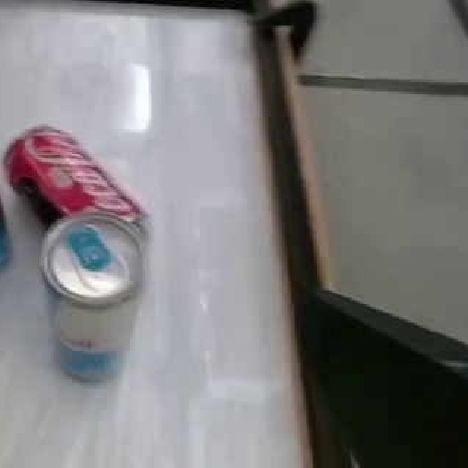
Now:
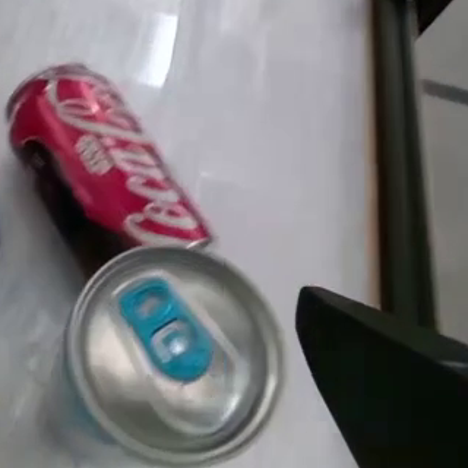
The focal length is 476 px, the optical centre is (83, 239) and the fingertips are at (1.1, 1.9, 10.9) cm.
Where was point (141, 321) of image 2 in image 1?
[78, 247]
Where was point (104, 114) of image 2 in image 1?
[64, 152]
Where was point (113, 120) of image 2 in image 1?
[70, 155]
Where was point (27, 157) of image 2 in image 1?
[20, 188]
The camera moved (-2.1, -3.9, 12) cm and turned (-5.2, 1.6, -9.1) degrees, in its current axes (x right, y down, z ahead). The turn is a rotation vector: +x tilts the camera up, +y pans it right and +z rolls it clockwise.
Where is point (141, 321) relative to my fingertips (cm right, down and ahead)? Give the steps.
Match in image 1: (78, 247)
Lens distortion: small
Corrected for the turn = (78, 247) rotated by (5.2, -1.6, 9.1) degrees = (67, 202)
Disparity in y = 202 − 321 = -119 px
Pixels from centre = 202 − 239 = -37 px
Depth = (focal length × move down − pixels from centre × move ahead) ÷ disparity = (476 × (-3.9) − (-37) × 12) ÷ (-119) = (-1856.4 − (-444)) ÷ (-119) = -1412.4 ÷ (-119) = 11.9 cm
Right of the camera = (x − centre x) × depth ÷ focal length = (141 − 83) × 11.9 ÷ 476 = 1.5 cm
Down from the camera = (y − centre y) × depth ÷ focal length = (321 − 239) × 11.9 ÷ 476 = 2.1 cm
Offset = (right, down, depth) − fingertips = (1.5, 2.1, 11.9) − (1.1, 1.9, 10.9) = (0.4, 0.2, 1.0) cm
Is that point where the fingertips would close? maybe
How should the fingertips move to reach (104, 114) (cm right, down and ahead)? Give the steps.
Match in image 1: (64, 152)
Lens distortion: small
Corrected for the turn = (64, 152) rotated by (5.2, -1.6, 9.1) degrees = (68, 103)
Disparity in x = 68 − 104 = -36 px
Pixels from centre = 68 − 83 = -15 px
Depth = (focal length × move right − pixels from centre × move ahead) ÷ disparity = (476 × (-2.1) − (-15) × 12) ÷ (-36) = (-999.6 − (-180)) ÷ (-36) = -819.6 ÷ (-36) = 22.8 cm
Right of the camera = (x − centre x) × depth ÷ focal length = (104 − 83) × 22.8 ÷ 476 = 1.0 cm
Down from the camera = (y − centre y) × depth ÷ focal length = (114 − 239) × 22.8 ÷ 476 = -6.0 cm
Offset = (right, down, depth) − fingertips = (1.0, -6.0, 22.8) − (1.1, 1.9, 10.9) = (-0.1, -7.9, 11.9) cm
Is that point where the fingertips would close? no
